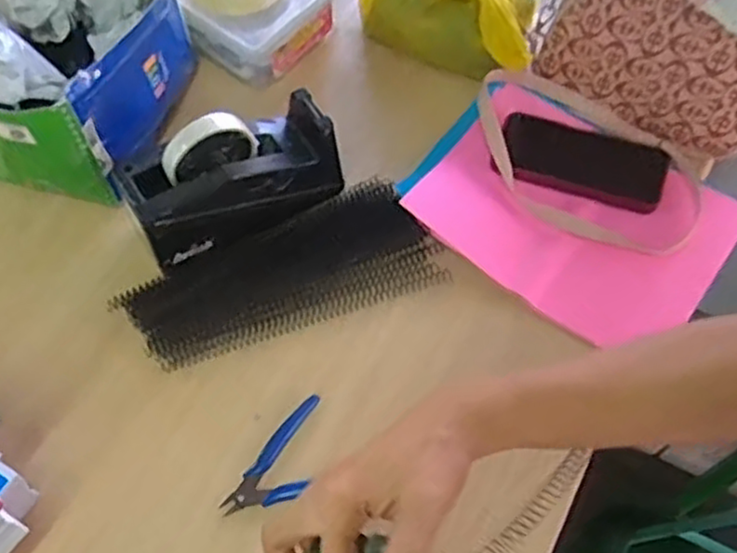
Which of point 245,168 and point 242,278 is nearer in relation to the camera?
point 245,168

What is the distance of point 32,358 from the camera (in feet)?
2.13

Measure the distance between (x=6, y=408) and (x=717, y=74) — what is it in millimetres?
726

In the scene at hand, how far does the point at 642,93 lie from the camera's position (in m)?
0.78

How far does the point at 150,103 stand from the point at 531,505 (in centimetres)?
52.8

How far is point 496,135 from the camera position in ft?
2.53

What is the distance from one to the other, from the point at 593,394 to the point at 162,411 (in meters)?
0.39

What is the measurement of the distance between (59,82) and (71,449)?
0.35 metres

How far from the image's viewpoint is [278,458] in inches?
23.68

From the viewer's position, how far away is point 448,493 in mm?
344

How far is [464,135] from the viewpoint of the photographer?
0.79 meters

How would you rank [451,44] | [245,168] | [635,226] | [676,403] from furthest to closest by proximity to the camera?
1. [451,44]
2. [635,226]
3. [245,168]
4. [676,403]

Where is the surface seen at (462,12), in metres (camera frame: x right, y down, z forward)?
(0.095, -0.267, 0.790)

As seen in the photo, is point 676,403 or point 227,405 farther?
point 227,405

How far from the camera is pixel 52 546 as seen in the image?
1.846 ft

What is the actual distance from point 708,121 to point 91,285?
0.63 metres

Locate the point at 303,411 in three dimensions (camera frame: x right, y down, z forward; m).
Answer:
(-0.058, 0.121, 0.631)

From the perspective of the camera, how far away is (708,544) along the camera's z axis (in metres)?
1.36

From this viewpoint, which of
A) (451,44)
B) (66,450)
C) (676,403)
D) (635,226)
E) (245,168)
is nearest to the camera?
(676,403)

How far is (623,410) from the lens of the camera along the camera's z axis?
0.38 meters

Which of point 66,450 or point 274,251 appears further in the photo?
point 274,251

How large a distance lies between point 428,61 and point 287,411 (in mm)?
433

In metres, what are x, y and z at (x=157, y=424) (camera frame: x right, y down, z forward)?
(-0.184, 0.131, 0.613)
